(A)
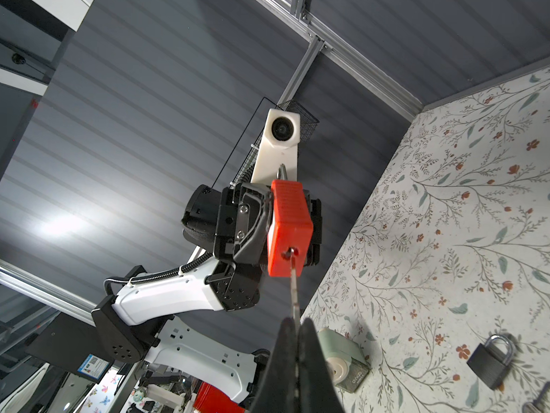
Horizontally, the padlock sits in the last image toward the right.
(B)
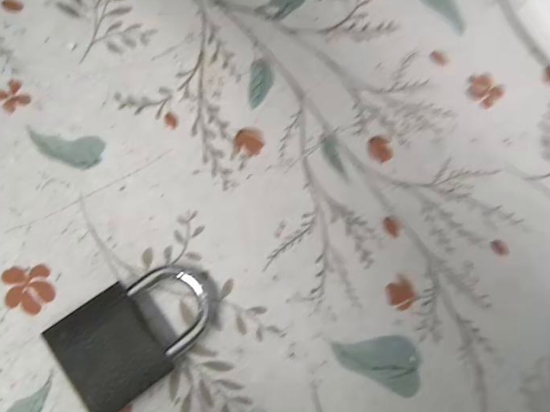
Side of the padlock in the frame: left.
